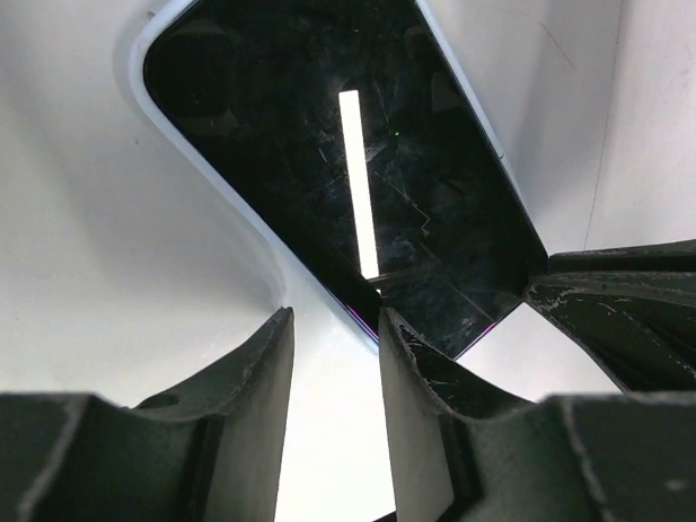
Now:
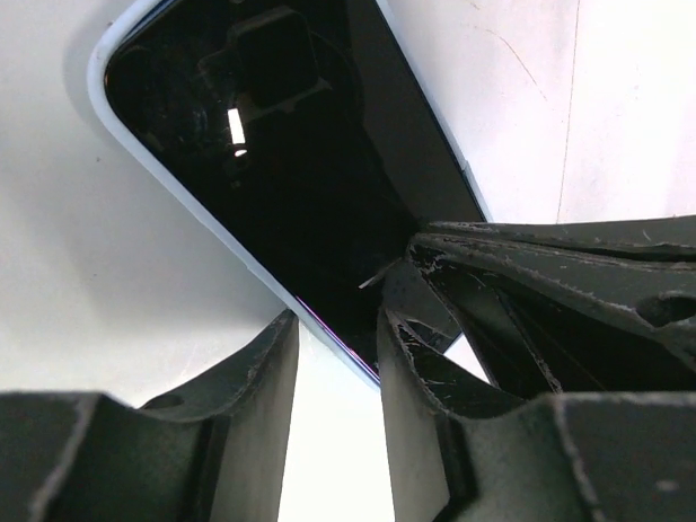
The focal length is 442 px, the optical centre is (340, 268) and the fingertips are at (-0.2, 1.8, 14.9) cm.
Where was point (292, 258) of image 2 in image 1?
[318, 242]
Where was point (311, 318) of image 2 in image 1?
[335, 301]
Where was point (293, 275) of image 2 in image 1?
[320, 262]
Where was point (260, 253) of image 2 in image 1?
[288, 237]
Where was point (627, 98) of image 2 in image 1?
[676, 83]
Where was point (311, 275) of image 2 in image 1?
[336, 259]
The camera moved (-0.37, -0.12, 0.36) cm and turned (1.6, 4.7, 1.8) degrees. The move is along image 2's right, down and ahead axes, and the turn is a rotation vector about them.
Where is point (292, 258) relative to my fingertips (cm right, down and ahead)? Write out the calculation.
In image 1: (318, 242)
Lens distortion: small
Without the rotation = (318, 242) rotated by (-1.6, -4.7, -1.8) degrees = (281, 256)
Shift in x = 281 - 292 = -11 px
Pixels from centre = 281 - 340 = -59 px
Depth = (focal length * move right - pixels from centre * move ahead) / shift = (442 * (-0.37) - (-59) * 0.36) / (-11) = (-163.54 - (-21.24)) / (-11) = -142.3 / (-11) = 12.9 cm
Right of the camera = (x - centre x) * depth / focal length = (292 - 340) * 12.9 / 442 = -1.4 cm
Down from the camera = (y - centre y) * depth / focal length = (258 - 268) * 12.9 / 442 = -0.3 cm
From the fingertips = (right, down, depth) - fingertips = (-1.4, -0.3, 12.9) - (-0.2, 1.8, 14.9) = (-1.2, -2.1, -2.0) cm
Between the fingers? no
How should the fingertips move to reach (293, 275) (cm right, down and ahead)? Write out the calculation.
In image 1: (320, 262)
Lens distortion: small
Without the rotation = (320, 262) rotated by (-1.6, -4.7, -1.8) degrees = (283, 276)
Shift in x = 283 - 293 = -10 px
Pixels from centre = 283 - 340 = -57 px
Depth = (focal length * move right - pixels from centre * move ahead) / shift = (442 * (-0.37) - (-57) * 0.36) / (-10) = (-163.54 - (-20.52)) / (-10) = -143.02 / (-10) = 14.3 cm
Right of the camera = (x - centre x) * depth / focal length = (293 - 340) * 14.3 / 442 = -1.5 cm
Down from the camera = (y - centre y) * depth / focal length = (275 - 268) * 14.3 / 442 = 0.2 cm
From the fingertips = (right, down, depth) - fingertips = (-1.5, 0.2, 14.3) - (-0.2, 1.8, 14.9) = (-1.3, -1.6, -0.6) cm
Between the fingers? maybe
